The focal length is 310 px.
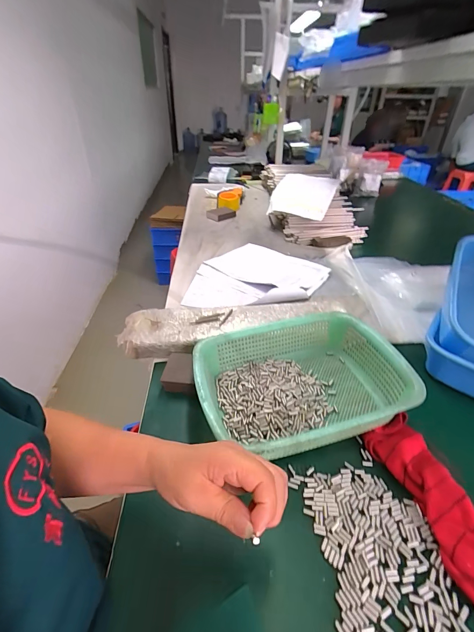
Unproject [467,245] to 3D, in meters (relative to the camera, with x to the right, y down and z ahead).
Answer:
(0.467, -0.142, 0.636)

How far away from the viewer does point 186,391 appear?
0.511m

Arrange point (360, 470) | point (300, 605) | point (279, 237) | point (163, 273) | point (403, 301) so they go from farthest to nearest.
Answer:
point (163, 273), point (279, 237), point (403, 301), point (360, 470), point (300, 605)

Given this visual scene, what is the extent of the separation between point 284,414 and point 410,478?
17.2 cm

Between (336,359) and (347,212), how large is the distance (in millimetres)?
743

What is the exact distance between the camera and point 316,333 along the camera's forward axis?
1.877ft

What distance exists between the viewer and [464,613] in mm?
298

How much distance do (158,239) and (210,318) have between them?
157.9 cm

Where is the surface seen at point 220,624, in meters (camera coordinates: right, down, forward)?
(-0.016, 0.290, 0.295)

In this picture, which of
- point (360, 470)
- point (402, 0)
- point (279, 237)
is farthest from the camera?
point (279, 237)

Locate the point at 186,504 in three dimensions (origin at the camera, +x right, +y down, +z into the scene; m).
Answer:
(-0.043, 0.161, 0.267)

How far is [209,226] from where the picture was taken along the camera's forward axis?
1154mm

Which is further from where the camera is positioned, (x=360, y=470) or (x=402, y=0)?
(x=402, y=0)

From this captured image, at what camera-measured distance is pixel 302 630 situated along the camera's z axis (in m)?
0.289

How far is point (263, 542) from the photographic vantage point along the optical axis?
1.134 feet

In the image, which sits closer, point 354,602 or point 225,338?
point 354,602

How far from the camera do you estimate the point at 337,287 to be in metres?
0.804

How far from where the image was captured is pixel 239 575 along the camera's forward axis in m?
0.323

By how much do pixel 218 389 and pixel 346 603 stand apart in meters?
0.294

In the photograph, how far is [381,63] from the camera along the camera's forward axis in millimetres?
672

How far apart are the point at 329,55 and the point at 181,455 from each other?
3.404 ft

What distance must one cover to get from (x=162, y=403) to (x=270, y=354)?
20.3 centimetres

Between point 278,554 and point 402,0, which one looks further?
point 402,0
